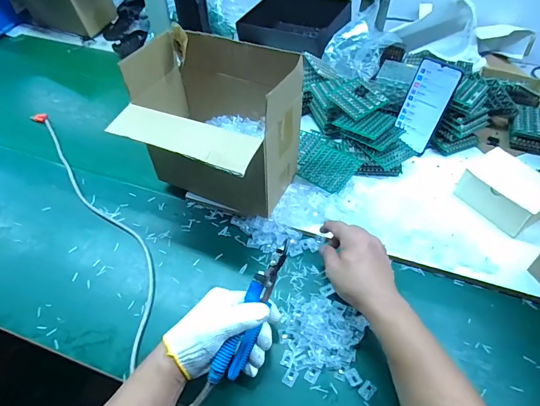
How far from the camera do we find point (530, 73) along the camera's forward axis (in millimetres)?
930

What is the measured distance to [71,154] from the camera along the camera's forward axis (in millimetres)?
761

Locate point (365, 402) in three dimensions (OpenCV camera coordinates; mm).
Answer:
(120, 250, 470)

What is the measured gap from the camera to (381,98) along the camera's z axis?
0.702m

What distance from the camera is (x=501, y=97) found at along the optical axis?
697mm

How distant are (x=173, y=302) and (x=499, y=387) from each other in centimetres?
45.3

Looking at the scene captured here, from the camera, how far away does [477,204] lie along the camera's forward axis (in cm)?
61.2

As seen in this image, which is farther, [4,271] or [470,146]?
[470,146]

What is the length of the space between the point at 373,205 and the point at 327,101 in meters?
0.233

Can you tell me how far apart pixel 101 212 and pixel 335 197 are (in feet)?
1.342

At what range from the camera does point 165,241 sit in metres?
0.621

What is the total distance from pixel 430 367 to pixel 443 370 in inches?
0.53

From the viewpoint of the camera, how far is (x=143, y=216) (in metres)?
0.653

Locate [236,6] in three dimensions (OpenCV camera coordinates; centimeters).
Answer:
(-9.5, -55.1, 105.1)

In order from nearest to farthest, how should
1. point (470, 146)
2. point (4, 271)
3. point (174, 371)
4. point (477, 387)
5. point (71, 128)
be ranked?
point (174, 371) → point (477, 387) → point (4, 271) → point (470, 146) → point (71, 128)

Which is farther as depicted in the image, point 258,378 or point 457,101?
point 457,101

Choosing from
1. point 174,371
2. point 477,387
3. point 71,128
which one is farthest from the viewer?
point 71,128

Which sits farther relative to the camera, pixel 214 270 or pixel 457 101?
pixel 457 101

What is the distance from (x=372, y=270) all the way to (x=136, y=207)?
1.398ft

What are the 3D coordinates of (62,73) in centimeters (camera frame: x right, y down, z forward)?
(-56.9, -35.3, 102.3)

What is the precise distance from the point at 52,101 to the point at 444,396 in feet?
3.156

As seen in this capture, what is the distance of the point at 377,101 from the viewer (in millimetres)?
696

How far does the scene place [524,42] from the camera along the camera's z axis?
87.9cm
